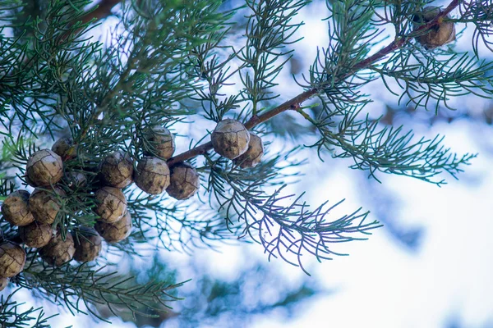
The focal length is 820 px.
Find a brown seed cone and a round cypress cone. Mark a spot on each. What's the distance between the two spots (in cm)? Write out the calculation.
Brown seed cone: pixel (435, 31), depth ≈ 61.0 cm
Round cypress cone: pixel (230, 138), depth ≈ 59.0 cm
Difference across the image ≈ 17.2 cm
Depth difference = 61.0 - 59.0 = 2.0 cm
Straight-line distance = √(difference across the image² + depth difference²) = √(17.2² + 2.0²) = 17.3 cm
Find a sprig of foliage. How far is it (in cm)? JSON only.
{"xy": [94, 289], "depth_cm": 63.0}
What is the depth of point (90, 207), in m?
0.575
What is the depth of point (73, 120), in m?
0.591
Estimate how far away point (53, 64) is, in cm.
61.3
